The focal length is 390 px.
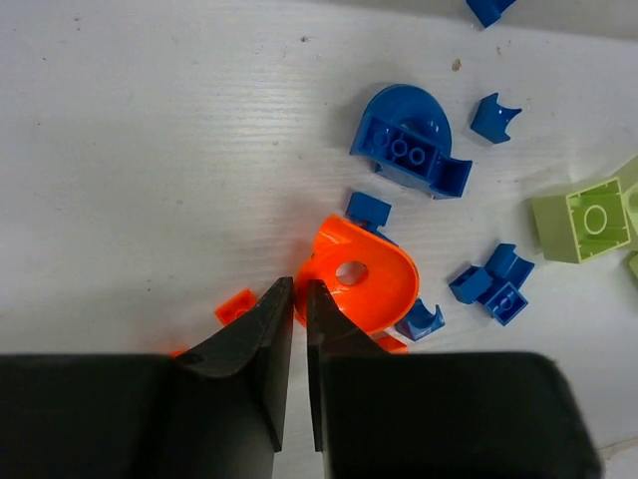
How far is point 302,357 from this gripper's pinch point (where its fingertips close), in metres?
0.03

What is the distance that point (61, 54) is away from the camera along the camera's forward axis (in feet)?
0.44

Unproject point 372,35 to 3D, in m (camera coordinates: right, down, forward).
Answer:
(0.022, -0.089, 0.164)

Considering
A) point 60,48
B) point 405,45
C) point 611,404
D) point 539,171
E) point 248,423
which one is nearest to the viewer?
point 248,423

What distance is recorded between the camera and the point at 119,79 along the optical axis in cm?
13.9

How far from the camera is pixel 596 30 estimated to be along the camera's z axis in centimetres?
19.5

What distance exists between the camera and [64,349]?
13.9 centimetres

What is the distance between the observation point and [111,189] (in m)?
0.14

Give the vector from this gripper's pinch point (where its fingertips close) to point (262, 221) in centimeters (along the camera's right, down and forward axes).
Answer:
(-1.8, -2.6, 0.6)

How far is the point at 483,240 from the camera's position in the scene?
184mm

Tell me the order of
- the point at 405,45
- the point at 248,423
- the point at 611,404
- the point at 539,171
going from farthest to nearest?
the point at 611,404
the point at 539,171
the point at 405,45
the point at 248,423

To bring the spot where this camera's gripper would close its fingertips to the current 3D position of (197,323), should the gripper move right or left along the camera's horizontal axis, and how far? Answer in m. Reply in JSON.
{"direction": "left", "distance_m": 0.042}

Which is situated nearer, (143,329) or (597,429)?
(143,329)

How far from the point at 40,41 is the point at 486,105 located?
176mm

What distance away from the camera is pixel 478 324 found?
7.31 inches

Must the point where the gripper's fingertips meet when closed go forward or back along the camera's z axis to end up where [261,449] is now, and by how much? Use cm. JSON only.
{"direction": "back", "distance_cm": 7.4}

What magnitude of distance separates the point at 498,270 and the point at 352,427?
16.9 cm

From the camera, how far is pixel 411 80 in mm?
169

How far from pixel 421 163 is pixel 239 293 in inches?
3.49

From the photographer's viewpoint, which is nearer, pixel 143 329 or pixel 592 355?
pixel 143 329

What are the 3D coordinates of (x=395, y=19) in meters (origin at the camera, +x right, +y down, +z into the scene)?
(0.032, -0.097, 0.166)

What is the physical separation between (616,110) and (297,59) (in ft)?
0.56

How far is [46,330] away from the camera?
137mm

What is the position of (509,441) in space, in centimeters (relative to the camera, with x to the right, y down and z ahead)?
(1.5, 1.5, 3.0)

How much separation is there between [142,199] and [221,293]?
0.05 m

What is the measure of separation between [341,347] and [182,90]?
0.12m
